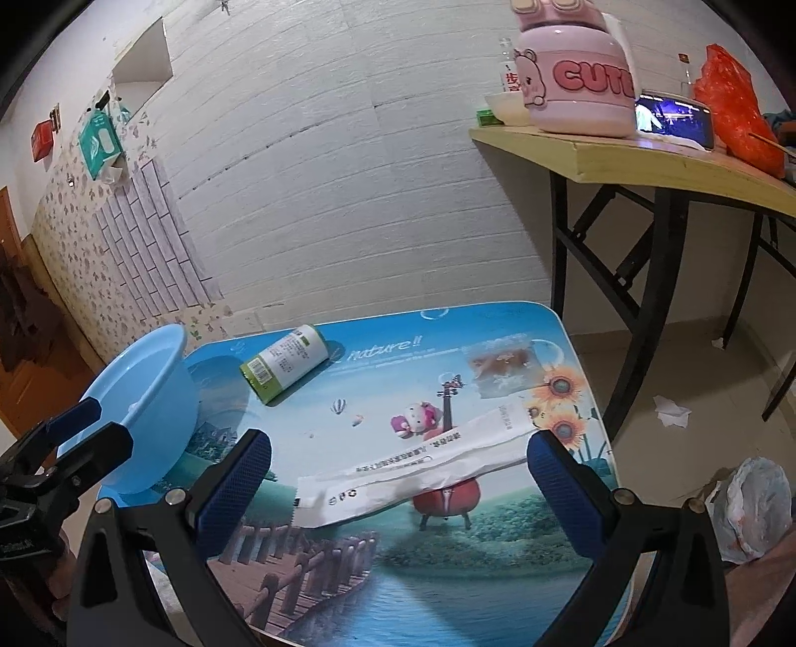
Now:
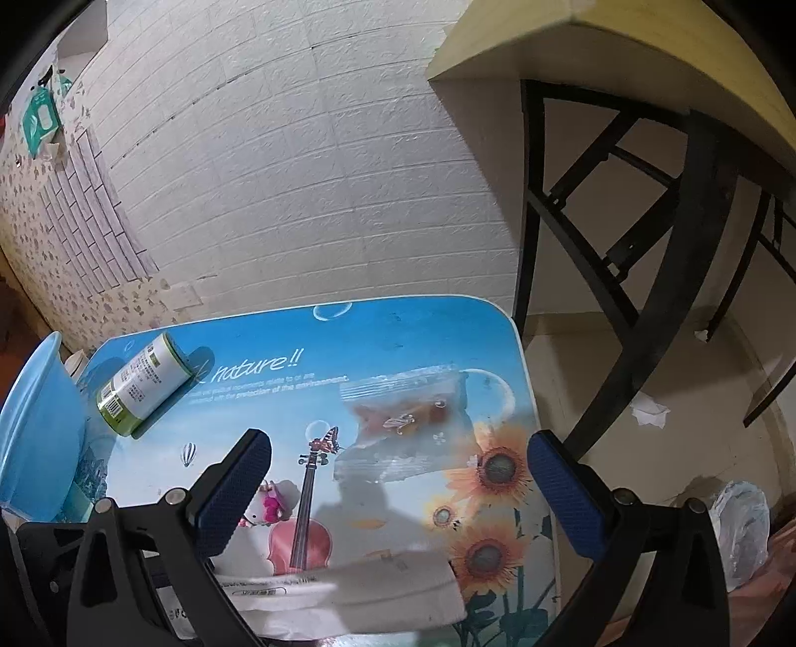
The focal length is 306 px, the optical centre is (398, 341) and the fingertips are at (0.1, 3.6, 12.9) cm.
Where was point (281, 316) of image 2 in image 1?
[396, 318]
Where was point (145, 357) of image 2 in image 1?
[295, 338]
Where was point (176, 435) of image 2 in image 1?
[323, 396]
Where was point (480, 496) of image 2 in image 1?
[553, 400]
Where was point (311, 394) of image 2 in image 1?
[437, 359]
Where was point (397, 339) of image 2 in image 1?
[489, 326]
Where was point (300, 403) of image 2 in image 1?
[430, 365]
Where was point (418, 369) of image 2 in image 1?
[507, 336]
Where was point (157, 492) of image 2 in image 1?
[310, 436]
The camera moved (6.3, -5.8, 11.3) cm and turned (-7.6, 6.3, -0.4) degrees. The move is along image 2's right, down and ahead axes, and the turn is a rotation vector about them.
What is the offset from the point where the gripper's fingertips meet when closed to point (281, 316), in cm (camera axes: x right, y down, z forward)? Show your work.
Same point in image 1: (396, 318)
Lens distortion: too large to triangulate
Depth ≈ 25.9 cm
Right of the camera ≈ -10.5 cm
Down from the camera ≈ -2.2 cm
From the fingertips = (right, down, depth) − fingertips = (-10.5, -2.2, 25.9) − (0.1, 3.6, 12.9) = (-10.6, -5.8, 13.0) cm
If I closed now, would that point be between the fingertips? no
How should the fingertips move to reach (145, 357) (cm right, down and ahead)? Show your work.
Same point in image 1: (295, 338)
Lens distortion: too large to triangulate
Depth ≈ 18.2 cm
Right of the camera ≈ -20.3 cm
Down from the camera ≈ 1.3 cm
From the fingertips = (right, down, depth) − fingertips = (-20.3, 1.3, 18.2) − (0.1, 3.6, 12.9) = (-20.4, -2.3, 5.3) cm
If I closed now, would that point be between the fingertips? no
